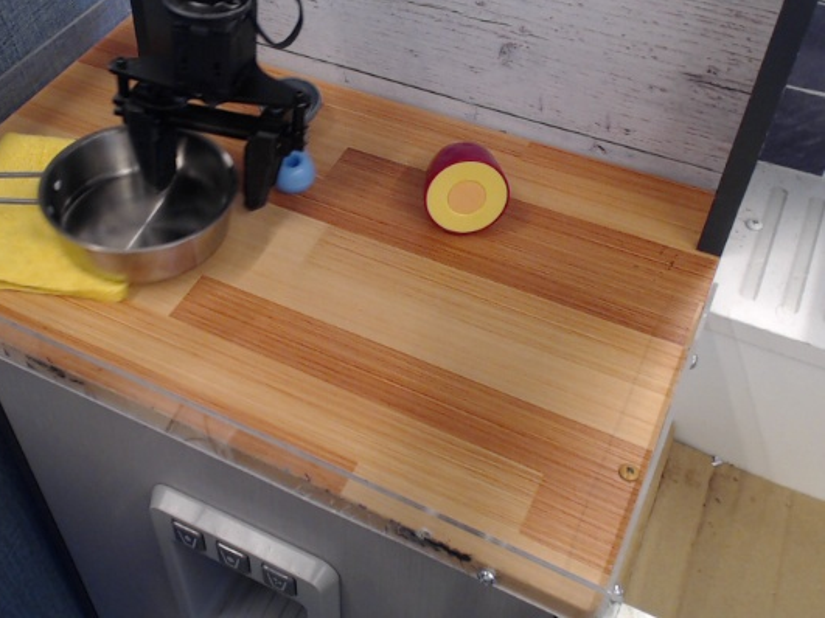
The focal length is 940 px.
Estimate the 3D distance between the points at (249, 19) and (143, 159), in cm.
9.1
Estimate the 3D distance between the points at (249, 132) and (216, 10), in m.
0.070
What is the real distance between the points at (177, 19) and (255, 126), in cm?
6.8
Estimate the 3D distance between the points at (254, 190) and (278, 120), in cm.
4.2
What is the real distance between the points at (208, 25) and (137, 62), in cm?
5.8
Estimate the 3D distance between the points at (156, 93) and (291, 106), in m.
0.076
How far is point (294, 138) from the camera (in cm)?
46.6
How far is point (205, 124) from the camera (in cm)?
47.5
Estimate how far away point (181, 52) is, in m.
0.444
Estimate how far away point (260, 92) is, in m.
0.458
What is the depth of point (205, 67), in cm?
44.6
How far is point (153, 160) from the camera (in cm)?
48.7
